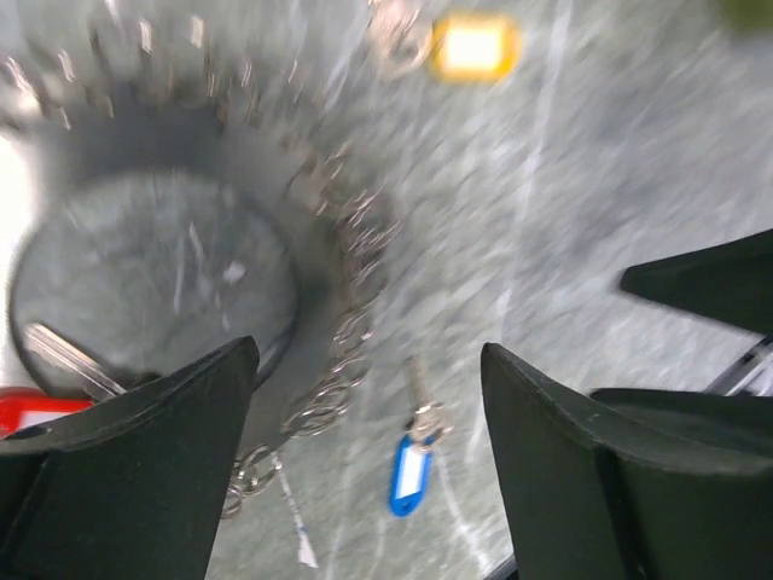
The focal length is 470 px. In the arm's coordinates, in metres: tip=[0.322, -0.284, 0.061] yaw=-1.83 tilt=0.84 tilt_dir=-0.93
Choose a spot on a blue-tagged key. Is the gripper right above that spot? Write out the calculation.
Blue-tagged key: pixel (411, 464)
Going straight down, the gripper lands at: (305, 313)
Gap right in the picture ≈ 0.053 m
Gap up in the picture ≈ -0.088 m
Picture right, in the arm's axes = (cos(yaw), sin(yaw)) = (cos(-1.83), sin(-1.83)) = (-0.256, -0.967)
Picture up, in the arm's axes = (-sin(yaw), cos(yaw)) = (0.967, -0.256)
Move = gap right · picture right + gap up · picture up = 0.053 · (-0.256, -0.967) + (-0.088) · (0.967, -0.256) = (-0.099, -0.029) m
New position = tip + move = (0.322, -0.284) + (-0.099, -0.029) = (0.223, -0.313) m
Distance to move = √((-0.099)² + (-0.029)²) = 0.103 m
Lined up (within 0.02 m)? 0.103 ≥ 0.02, so no
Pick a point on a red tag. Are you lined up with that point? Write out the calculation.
Red tag: pixel (36, 412)
Going straight down, the gripper lands at: (305, 313)
Gap right in the picture ≈ -0.089 m
Gap up in the picture ≈ -0.014 m
Picture right, in the arm's axes = (cos(yaw), sin(yaw)) = (cos(-1.83), sin(-1.83)) = (-0.256, -0.967)
Picture up, in the arm's axes = (-sin(yaw), cos(yaw)) = (0.967, -0.256)
Move = gap right · picture right + gap up · picture up = -0.089 · (-0.256, -0.967) + (-0.014) · (0.967, -0.256) = (0.009, 0.090) m
New position = tip + move = (0.322, -0.284) + (0.009, 0.090) = (0.331, -0.194) m
Distance to move = √(0.009² + 0.090²) = 0.090 m
Lined up (within 0.02 m)? 0.090 ≥ 0.02, so no
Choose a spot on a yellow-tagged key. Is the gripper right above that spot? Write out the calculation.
Yellow-tagged key: pixel (474, 50)
Going straight down, the gripper lands at: (305, 313)
Gap right in the picture ≈ 0.074 m
Gap up in the picture ≈ 0.102 m
Picture right, in the arm's axes = (cos(yaw), sin(yaw)) = (cos(-1.83), sin(-1.83)) = (-0.256, -0.967)
Picture up, in the arm's axes = (-sin(yaw), cos(yaw)) = (0.967, -0.256)
Move = gap right · picture right + gap up · picture up = 0.074 · (-0.256, -0.967) + 0.102 · (0.967, -0.256) = (0.080, -0.098) m
New position = tip + move = (0.322, -0.284) + (0.080, -0.098) = (0.402, -0.382) m
Distance to move = √(0.080² + (-0.098)²) = 0.127 m
Lined up (within 0.02 m)? 0.127 ≥ 0.02, so no
